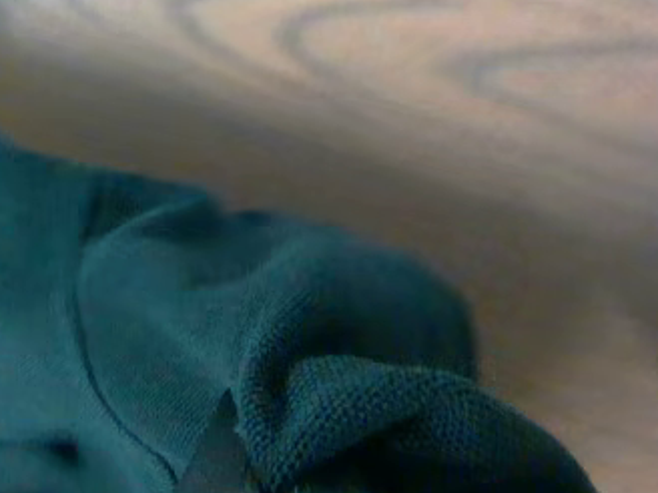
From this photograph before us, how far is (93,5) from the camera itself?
43.5cm

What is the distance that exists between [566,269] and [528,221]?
2.7cm

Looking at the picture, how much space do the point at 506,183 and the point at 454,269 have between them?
1.88 inches

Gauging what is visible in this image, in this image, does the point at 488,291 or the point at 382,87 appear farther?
the point at 382,87

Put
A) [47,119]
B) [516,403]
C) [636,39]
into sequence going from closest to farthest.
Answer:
[516,403] → [636,39] → [47,119]

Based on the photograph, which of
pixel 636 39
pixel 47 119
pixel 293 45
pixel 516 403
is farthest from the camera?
pixel 47 119

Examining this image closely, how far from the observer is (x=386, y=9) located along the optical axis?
14.36 inches

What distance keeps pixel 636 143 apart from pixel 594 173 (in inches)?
0.90

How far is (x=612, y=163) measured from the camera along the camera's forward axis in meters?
0.30

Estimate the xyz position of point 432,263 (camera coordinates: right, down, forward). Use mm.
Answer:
(46, 7, 301)

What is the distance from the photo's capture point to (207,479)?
70 mm

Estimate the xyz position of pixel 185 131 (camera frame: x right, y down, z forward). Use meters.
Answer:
(-0.084, -0.067, 0.368)

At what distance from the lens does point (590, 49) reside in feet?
1.06

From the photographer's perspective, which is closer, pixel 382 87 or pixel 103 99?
pixel 382 87

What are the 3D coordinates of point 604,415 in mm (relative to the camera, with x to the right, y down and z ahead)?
(103, 63, 261)

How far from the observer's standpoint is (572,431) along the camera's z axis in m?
0.26

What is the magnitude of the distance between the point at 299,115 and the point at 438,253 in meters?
0.11

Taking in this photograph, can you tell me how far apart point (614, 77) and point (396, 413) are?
0.28m

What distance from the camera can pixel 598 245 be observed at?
28.5cm

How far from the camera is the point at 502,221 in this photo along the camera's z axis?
0.984 ft

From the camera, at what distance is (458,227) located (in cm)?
30.4

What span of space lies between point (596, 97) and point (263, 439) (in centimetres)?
28.3

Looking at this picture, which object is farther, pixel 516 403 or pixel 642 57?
pixel 642 57
